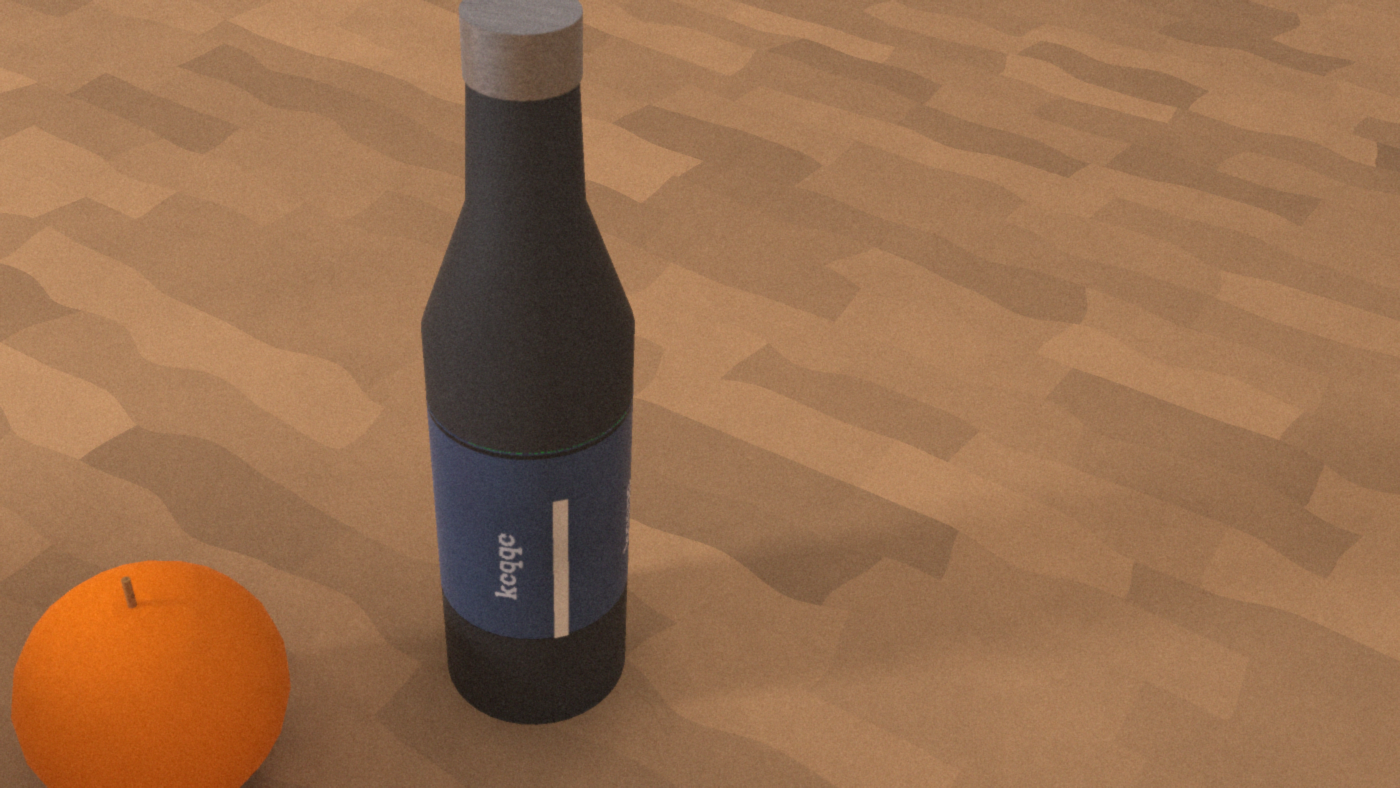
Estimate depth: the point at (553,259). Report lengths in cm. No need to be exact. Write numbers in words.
Thirty-eight centimetres
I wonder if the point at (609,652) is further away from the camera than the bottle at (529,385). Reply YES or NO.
YES
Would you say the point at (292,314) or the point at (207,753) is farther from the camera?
The point at (292,314)
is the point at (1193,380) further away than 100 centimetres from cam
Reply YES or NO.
NO
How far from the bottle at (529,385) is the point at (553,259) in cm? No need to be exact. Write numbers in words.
Three centimetres
